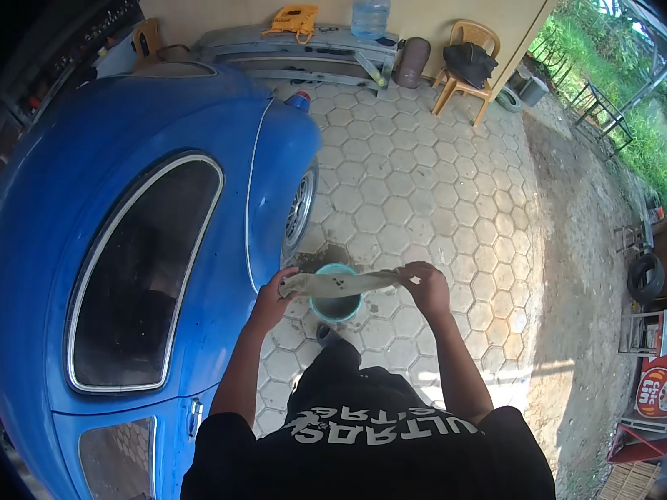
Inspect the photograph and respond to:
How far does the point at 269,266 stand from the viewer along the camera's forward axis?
1.01 m

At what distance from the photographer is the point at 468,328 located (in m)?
1.48

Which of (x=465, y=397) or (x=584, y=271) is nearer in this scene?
(x=465, y=397)

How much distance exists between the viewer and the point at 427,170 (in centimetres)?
171.3

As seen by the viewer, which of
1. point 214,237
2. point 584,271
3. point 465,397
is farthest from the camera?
point 584,271

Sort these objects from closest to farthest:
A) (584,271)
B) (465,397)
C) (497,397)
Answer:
(465,397) → (497,397) → (584,271)

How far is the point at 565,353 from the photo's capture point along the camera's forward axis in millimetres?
1413

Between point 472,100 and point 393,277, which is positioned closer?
point 393,277

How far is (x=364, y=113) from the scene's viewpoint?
5.957 feet

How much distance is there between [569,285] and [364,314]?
6.518ft

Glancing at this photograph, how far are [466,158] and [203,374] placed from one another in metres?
2.14

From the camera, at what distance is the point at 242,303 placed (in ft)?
3.12

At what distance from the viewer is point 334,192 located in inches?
66.55

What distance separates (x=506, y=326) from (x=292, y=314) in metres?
1.48

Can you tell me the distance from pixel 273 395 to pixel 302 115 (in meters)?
1.55

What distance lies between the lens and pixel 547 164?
1848mm

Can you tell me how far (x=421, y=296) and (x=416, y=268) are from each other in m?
0.07

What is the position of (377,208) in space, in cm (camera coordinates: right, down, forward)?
(29.2, -27.9, 166.3)

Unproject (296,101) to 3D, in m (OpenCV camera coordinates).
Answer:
(-0.195, -0.755, 1.135)

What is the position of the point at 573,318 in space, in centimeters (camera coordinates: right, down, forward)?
(217.0, 60.2, 148.7)

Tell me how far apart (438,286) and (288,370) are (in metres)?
1.23

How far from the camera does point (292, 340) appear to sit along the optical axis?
143.9cm

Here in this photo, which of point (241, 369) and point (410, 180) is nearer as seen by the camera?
point (241, 369)
